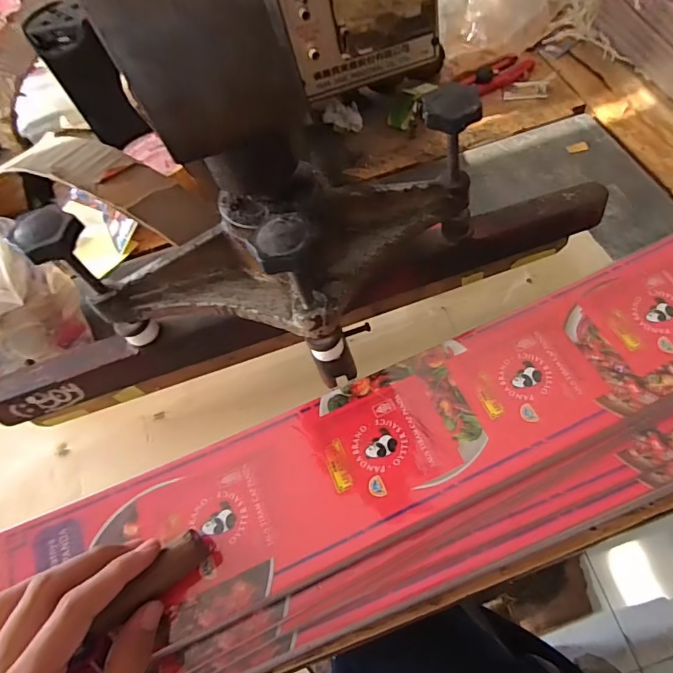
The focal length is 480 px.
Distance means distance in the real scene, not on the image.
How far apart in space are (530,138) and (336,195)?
1.154 ft

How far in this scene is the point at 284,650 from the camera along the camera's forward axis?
0.268 m

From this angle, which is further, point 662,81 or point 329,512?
point 662,81

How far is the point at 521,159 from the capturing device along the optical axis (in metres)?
0.536

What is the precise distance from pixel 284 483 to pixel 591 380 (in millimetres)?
209

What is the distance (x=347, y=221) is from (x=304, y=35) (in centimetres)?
27.0

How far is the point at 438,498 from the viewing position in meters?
0.278

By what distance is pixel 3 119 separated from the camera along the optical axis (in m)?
0.641

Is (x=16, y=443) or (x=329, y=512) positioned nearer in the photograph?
(x=329, y=512)

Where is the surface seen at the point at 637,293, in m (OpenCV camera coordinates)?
(0.216, -0.030, 0.319)

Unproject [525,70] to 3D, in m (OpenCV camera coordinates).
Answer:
(0.245, -0.331, 0.624)

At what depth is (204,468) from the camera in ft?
1.046

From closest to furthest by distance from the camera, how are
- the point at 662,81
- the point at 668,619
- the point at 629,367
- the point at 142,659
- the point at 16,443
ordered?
the point at 142,659 < the point at 629,367 < the point at 16,443 < the point at 662,81 < the point at 668,619

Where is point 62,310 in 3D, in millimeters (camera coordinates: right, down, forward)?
(-233, -17, 479)

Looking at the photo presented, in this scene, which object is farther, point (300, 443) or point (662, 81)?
point (662, 81)

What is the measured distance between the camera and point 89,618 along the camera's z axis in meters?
0.246

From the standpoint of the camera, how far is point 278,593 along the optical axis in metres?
0.270

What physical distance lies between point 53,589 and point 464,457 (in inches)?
8.93

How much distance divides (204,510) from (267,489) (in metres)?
0.039

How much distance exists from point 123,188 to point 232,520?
0.266m

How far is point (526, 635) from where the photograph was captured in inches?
20.27

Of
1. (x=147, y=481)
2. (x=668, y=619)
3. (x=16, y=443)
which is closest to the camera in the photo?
(x=147, y=481)

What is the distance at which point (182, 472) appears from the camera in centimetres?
32.2
